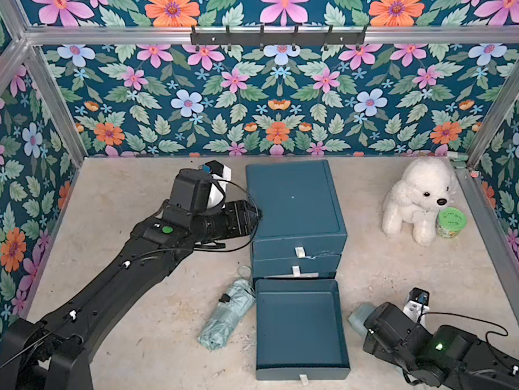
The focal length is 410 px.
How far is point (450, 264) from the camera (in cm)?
100.0
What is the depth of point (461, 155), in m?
1.238
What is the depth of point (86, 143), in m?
1.229
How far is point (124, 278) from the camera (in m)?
0.525
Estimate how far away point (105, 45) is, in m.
0.981
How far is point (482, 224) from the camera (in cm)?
111.5
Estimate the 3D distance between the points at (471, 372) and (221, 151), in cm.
88.2
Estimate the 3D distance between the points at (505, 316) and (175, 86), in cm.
96.7
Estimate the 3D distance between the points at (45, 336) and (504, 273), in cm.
100.8
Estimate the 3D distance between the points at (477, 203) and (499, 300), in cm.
30.1
